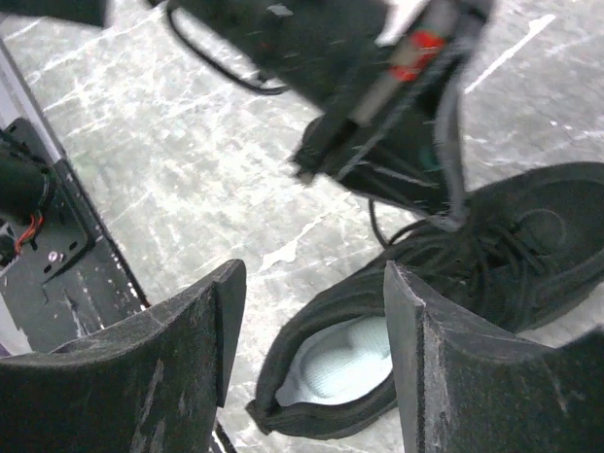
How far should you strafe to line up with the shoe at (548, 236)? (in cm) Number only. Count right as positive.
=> 13.3
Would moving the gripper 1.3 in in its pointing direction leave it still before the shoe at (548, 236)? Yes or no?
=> Yes.
